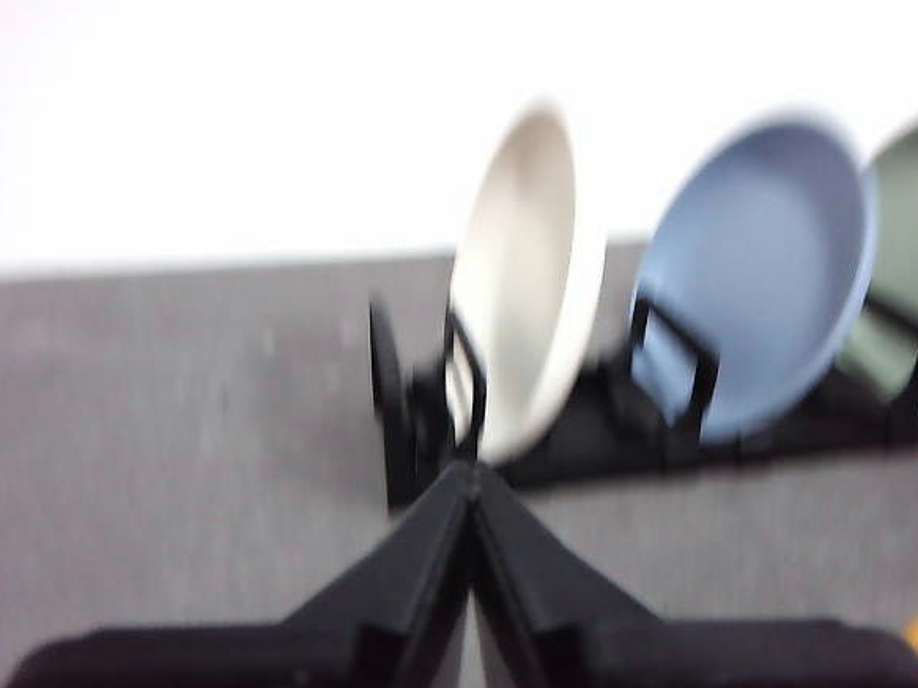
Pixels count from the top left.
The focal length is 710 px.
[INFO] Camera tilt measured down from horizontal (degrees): 28
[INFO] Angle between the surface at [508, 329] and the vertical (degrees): 29
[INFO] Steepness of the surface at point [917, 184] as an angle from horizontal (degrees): 72
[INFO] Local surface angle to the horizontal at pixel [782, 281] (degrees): 68
